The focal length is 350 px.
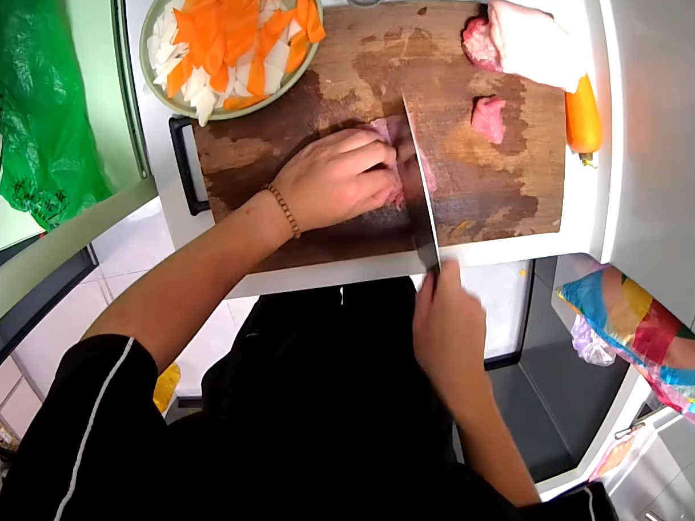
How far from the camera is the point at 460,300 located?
1.095 feet

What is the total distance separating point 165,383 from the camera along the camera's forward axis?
54.97 inches

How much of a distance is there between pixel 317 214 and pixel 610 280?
0.461 m

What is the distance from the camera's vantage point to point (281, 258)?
16.70 inches

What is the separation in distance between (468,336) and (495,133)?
0.750ft

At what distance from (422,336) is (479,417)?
10.1 cm

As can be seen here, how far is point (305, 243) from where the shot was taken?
415mm

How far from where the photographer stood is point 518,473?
0.288 meters

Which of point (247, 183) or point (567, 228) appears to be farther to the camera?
point (567, 228)

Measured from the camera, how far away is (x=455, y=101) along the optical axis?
0.351 metres

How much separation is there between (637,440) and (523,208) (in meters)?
1.052

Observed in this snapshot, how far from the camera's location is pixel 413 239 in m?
0.421

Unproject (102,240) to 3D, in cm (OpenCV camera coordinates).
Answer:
(-109.0, -10.1, 130.0)

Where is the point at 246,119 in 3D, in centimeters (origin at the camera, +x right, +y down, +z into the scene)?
(-10.9, -15.4, 35.0)

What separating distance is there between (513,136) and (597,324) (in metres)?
0.314

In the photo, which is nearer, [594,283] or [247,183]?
[247,183]

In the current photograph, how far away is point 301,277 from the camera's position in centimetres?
50.8

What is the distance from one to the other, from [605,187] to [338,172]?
37.9cm

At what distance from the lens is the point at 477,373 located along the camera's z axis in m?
0.323

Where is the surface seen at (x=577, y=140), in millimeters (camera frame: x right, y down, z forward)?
(288, -154, 356)
